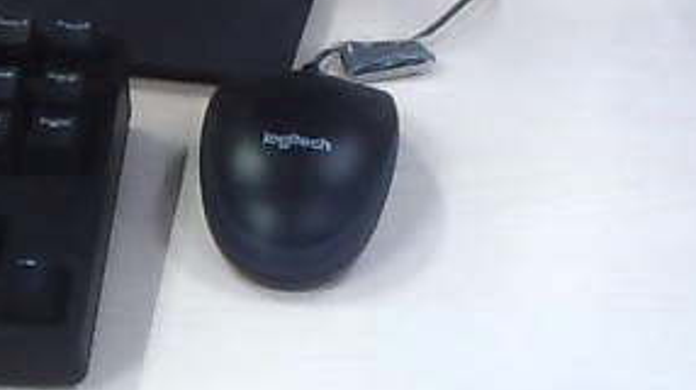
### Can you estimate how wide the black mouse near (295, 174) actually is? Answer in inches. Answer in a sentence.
To grasp the black mouse near (295, 174), the gripper must open about 2.3 inches.

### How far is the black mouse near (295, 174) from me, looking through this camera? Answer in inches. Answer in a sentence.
In this image, the depth of the black mouse near (295, 174) is roughly 12.5 inches.

